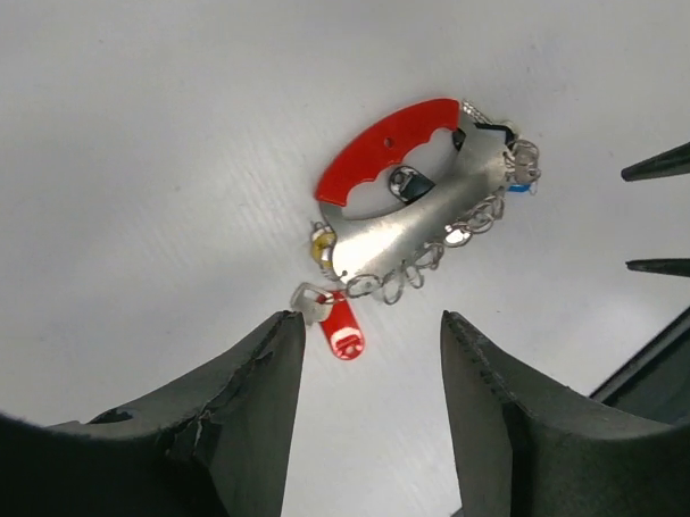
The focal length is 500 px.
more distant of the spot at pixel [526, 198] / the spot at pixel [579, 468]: spot at pixel [526, 198]
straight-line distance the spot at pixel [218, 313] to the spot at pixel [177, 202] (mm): 69
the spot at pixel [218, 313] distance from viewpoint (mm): 304
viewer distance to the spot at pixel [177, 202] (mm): 290
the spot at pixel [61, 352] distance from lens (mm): 280
